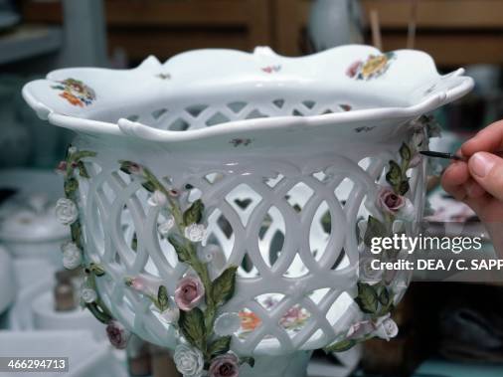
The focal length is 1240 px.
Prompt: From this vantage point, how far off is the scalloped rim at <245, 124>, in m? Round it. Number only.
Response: 0.81

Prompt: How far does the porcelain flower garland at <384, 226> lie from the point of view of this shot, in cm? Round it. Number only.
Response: 90

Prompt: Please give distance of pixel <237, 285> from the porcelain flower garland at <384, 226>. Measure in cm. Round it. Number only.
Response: 12

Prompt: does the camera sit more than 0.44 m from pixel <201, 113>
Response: Yes.

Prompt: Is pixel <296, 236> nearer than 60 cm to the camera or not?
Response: No.

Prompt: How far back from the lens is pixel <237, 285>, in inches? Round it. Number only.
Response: 34

